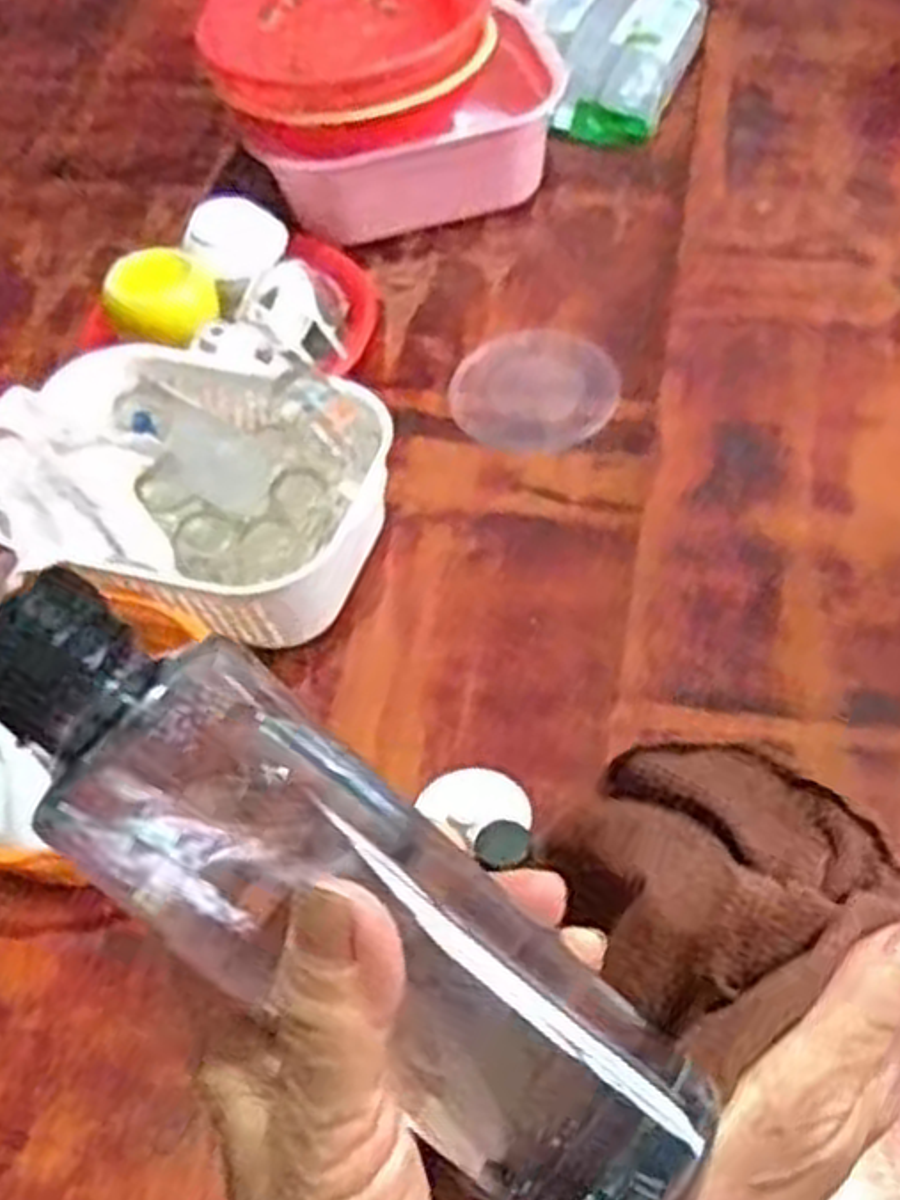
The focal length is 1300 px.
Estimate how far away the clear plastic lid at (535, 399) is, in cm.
113.9
